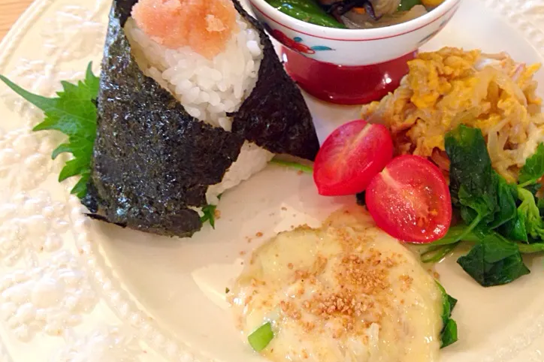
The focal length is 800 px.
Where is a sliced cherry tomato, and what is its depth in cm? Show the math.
Location: (410, 200)
Edge pixels: (386, 165), (437, 239)
Apparent size = √((437 - 386)² + (239 - 165)²) = 90 px
Real size ≈ 3.1 cm
Distance from the camera = focal length · real size / apparent size = 800 · 3.1 / 90 = 27.6 cm
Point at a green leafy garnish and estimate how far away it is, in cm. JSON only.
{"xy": [512, 214], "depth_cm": 27.0}
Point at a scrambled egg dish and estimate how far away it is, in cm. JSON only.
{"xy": [469, 104], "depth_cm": 27.8}
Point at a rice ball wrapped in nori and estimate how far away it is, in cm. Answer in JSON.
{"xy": [186, 100], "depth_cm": 27.6}
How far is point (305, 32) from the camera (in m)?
0.275
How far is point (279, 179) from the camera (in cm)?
30.5
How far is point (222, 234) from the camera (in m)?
0.291
